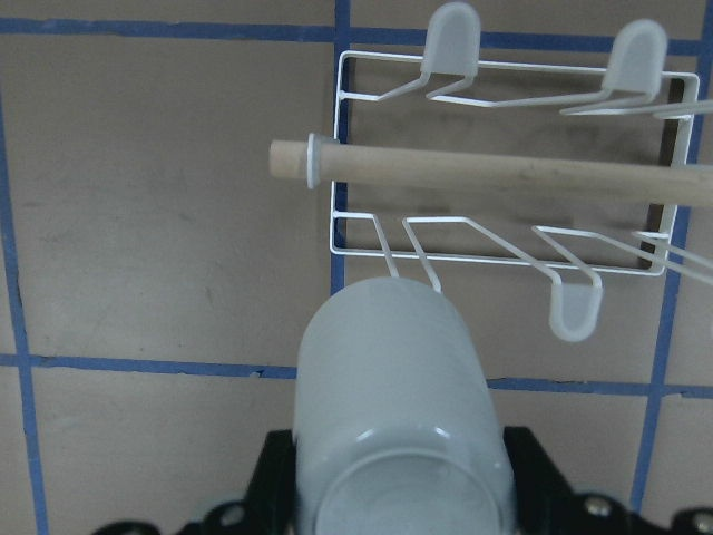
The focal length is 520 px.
How far is the spot at pixel 276,216 from me, looking through this camera? In centimetres, please. A rough figure will do.
Answer: Depth: 36 cm.
How far is the spot at pixel 400,56 from me, looking through this camera? In centimetres, please. A rough figure will do.
Answer: Depth: 33 cm.
How far is the spot at pixel 177,281 from me, looking through this camera? In centimetres, please. A rough figure will do.
Answer: Depth: 38 cm.
How far is the spot at pixel 124,78 from me, looking through this camera? In centimetres, please. A rough figure will do.
Answer: Depth: 35 cm.
How far is the spot at pixel 335,163 from me, looking through this camera? In centimetres, please. A rough figure will do.
Answer: Depth: 18 cm.
How far is the spot at pixel 143,231 from me, looking through this camera? In centimetres, please. A rough figure will do.
Answer: Depth: 37 cm.
Need depth of the spot at pixel 185,40 from the camera. In centimetres, please. A rough figure will do.
Answer: Its depth is about 34 cm.
